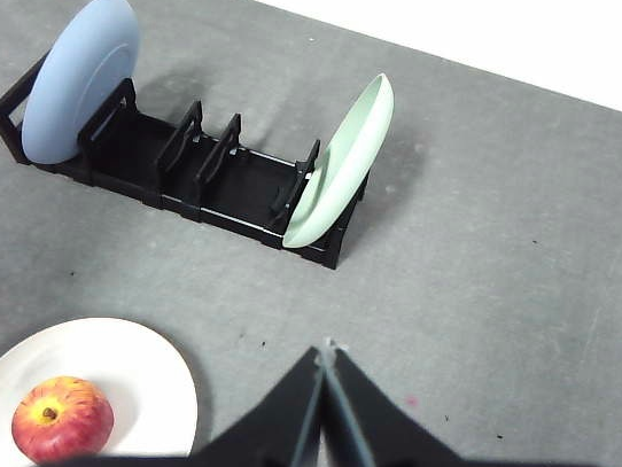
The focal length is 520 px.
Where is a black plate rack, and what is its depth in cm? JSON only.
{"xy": [181, 170], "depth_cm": 61.9}
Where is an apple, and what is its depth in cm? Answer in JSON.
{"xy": [62, 420], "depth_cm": 41.2}
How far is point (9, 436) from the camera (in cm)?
46.1
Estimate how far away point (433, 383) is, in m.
0.528
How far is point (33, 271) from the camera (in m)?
0.548
